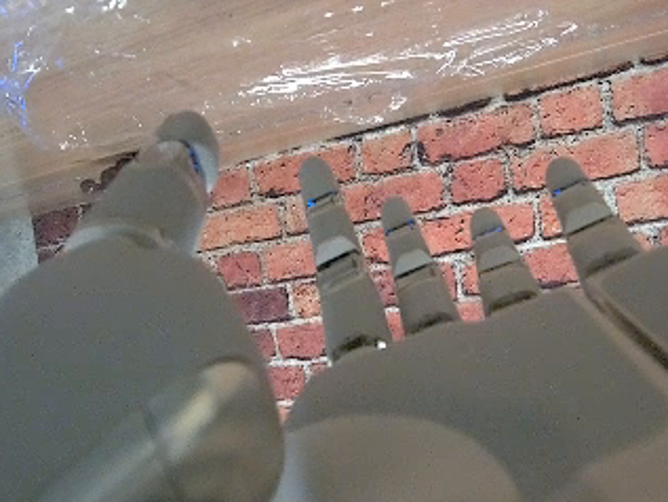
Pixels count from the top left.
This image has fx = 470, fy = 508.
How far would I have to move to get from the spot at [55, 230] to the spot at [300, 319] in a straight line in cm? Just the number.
54.2

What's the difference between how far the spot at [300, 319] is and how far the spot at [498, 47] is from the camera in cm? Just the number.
47.1

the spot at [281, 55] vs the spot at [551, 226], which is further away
spot at [551, 226]

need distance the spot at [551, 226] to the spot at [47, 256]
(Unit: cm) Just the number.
96.5

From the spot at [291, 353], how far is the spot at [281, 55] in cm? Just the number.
63.3

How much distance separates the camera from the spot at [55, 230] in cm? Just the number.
98.9

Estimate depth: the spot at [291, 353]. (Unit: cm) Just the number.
86.2

